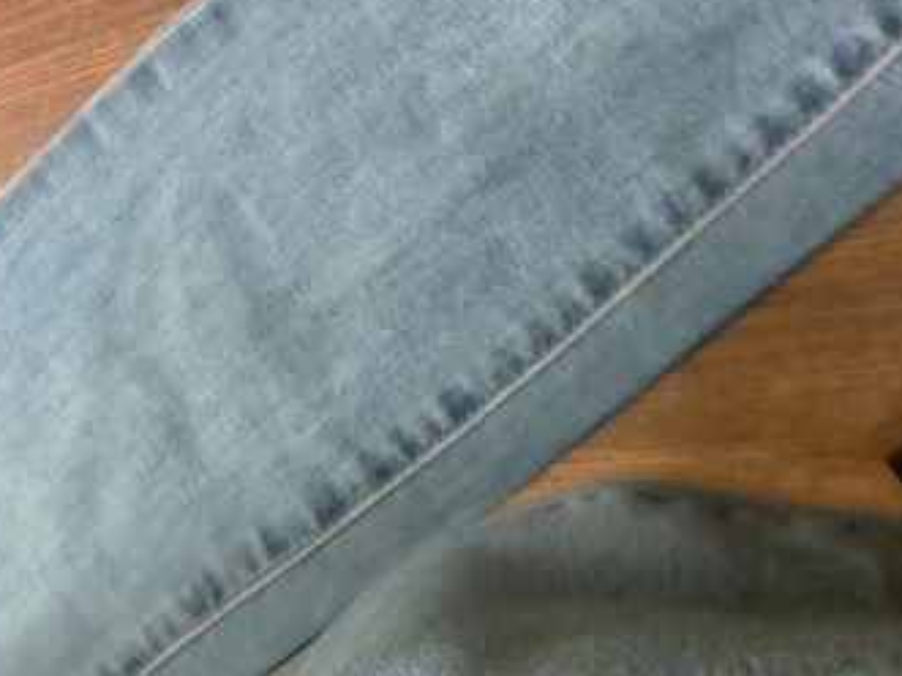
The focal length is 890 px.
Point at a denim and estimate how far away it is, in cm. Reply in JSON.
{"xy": [415, 200], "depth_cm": 22.5}
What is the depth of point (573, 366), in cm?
21.6
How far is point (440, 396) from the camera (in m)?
0.228
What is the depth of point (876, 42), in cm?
18.7
